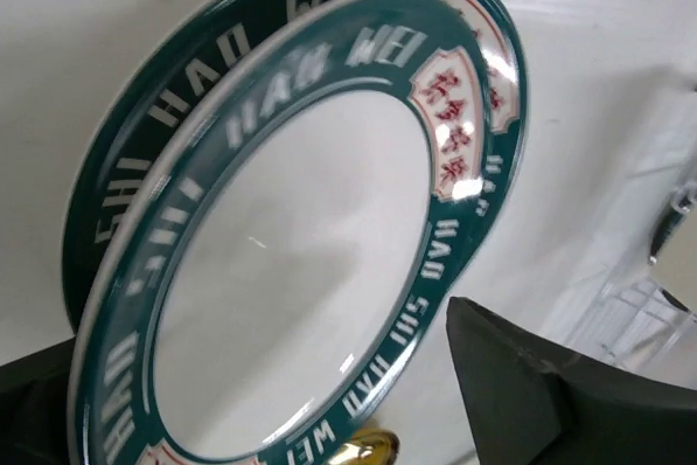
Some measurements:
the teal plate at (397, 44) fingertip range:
8.2cm
